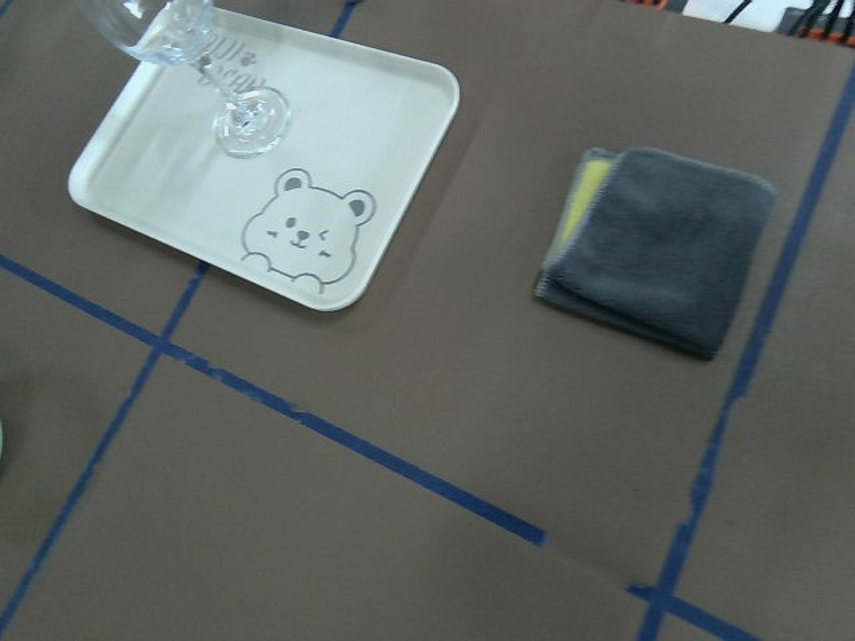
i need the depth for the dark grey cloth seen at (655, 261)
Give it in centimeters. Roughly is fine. 41 cm.
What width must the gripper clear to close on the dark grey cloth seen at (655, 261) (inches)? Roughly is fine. 4 in.
